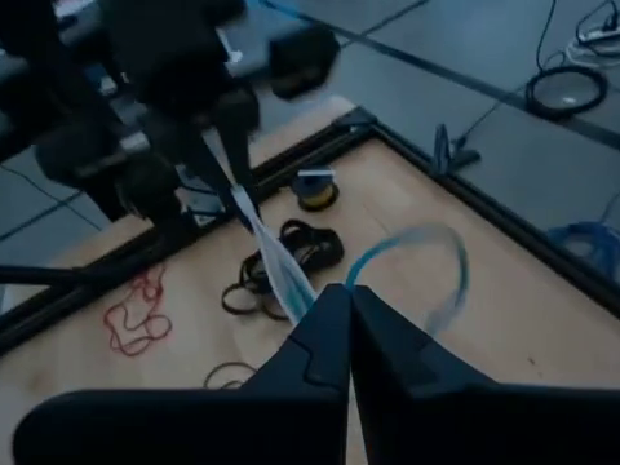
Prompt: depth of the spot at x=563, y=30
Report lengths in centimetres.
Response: 208 centimetres

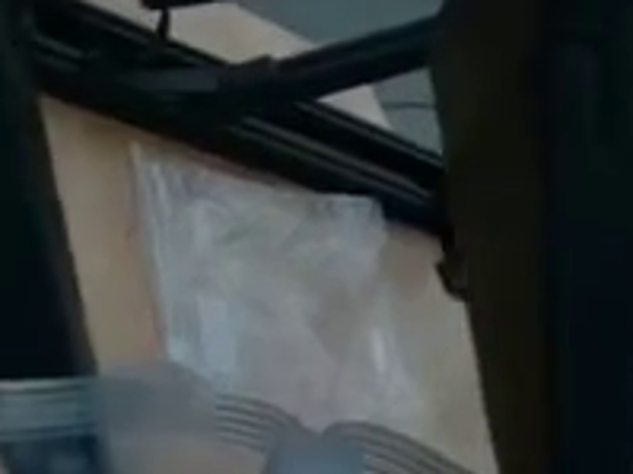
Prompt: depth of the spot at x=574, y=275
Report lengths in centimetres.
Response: 10 centimetres

